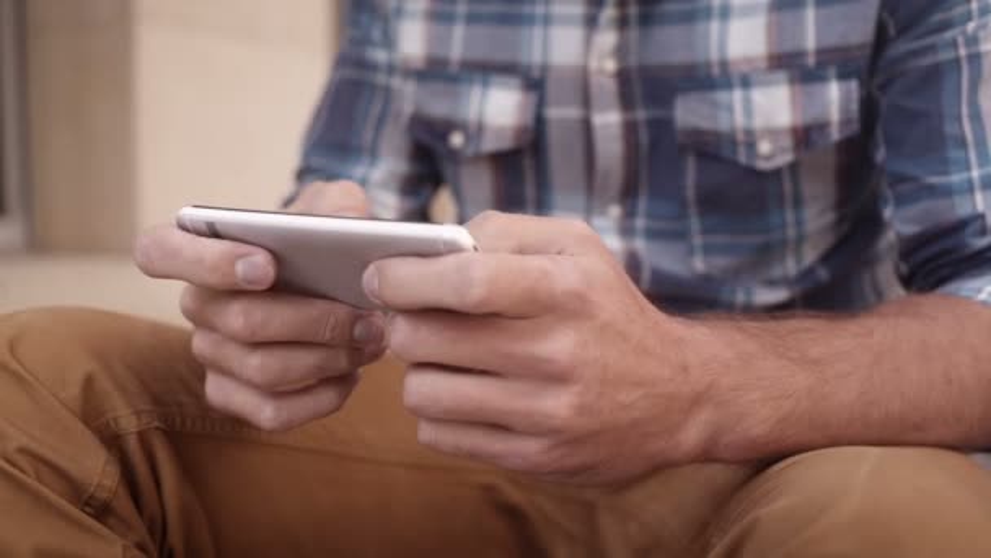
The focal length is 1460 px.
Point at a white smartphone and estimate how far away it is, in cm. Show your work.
Position in the image: (326, 245)
Edge pixels: (176, 222), (476, 248)
Apparent size = √((476 - 176)² + (248 - 222)²) = 301 px
Physical size ≈ 13.3 cm
Depth = focal length × physical size / apparent size = 1460 × 13.3 / 301 = 64.5 cm
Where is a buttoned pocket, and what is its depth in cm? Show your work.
Position in the image: (768, 115)
Edge pixels: (675, 124), (859, 105)
Apparent size = √((859 - 675)² + (124 - 105)²) = 185 px
Physical size ≈ 12.1 cm
Depth = focal length × physical size / apparent size = 1460 × 12.1 / 185 = 95.5 cm
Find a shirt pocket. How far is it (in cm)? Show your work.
Position in the image: (765, 167)
Edge pixels: (735, 279), (792, 69)
Apparent size = √((792 - 735)² + (279 - 69)²) = 218 px
Physical size ≈ 14.4 cm
Depth = focal length × physical size / apparent size = 1460 × 14.4 / 218 = 96.4 cm
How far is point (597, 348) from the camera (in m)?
0.641
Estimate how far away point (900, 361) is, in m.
0.740
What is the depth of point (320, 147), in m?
1.090
